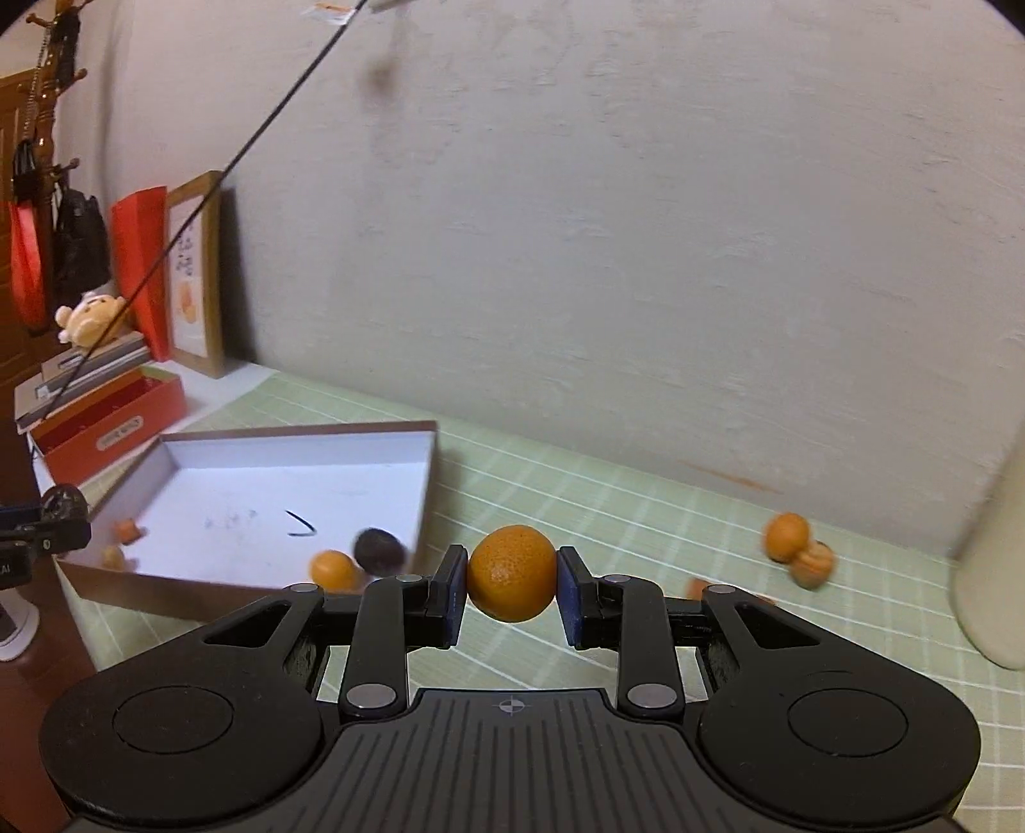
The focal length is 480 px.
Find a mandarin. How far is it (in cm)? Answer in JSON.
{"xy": [511, 572], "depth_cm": 12.3}
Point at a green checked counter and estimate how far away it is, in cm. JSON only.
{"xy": [641, 513], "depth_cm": 38.3}
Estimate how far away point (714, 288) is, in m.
0.349
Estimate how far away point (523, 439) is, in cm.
48.9
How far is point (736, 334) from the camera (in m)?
0.357
